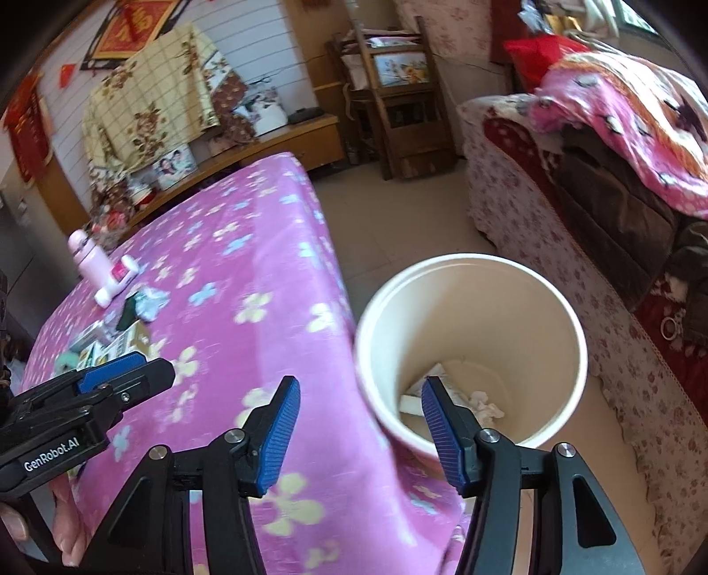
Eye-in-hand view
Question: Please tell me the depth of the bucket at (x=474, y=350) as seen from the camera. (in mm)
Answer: 464

